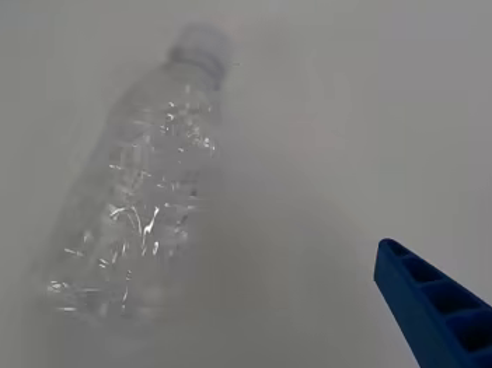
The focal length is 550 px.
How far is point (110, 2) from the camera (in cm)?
37.7
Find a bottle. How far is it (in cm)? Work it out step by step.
Pixel: (131, 231)
Edge pixels: (93, 153), (205, 194)
Size in pixels = √((205 - 93)² + (194 - 153)²) = 119 px
Actual size ≈ 6.8 cm
Depth = focal length · actual size / size in pixels = 550 · 6.8 / 119 = 31.4 cm
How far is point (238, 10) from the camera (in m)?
0.36
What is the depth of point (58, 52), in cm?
35.8
